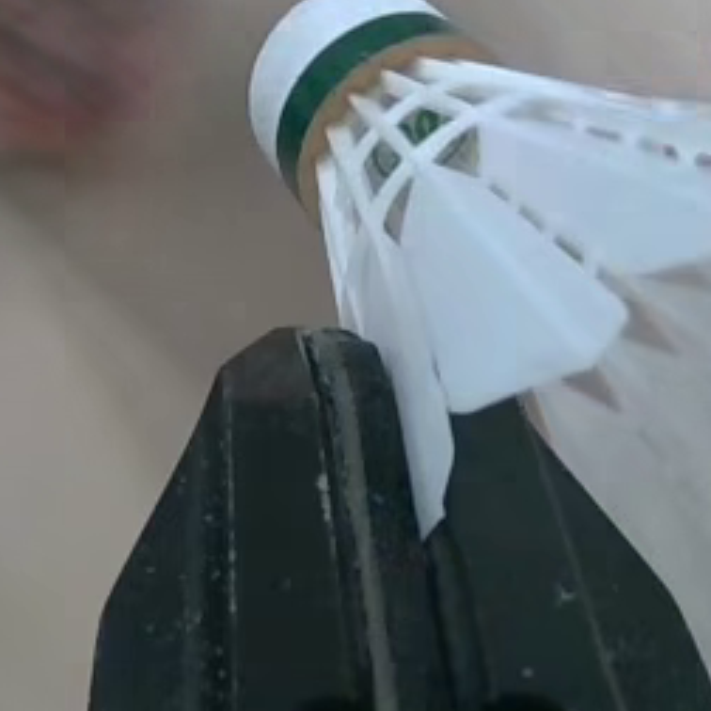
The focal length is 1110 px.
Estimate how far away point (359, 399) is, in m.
0.073
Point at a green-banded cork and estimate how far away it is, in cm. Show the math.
Position in the image: (348, 32)
Edge pixels: (261, 149), (424, 1)
Size in pixels = sqrt((424 - 261)^2 + (149 - 1)^2) = 220 px
Actual size ≈ 2.5 cm
Depth = focal length * actual size / size in pixels = 1110 * 2.5 / 220 = 12.6 cm
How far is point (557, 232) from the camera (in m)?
0.091
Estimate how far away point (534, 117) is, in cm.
10.1
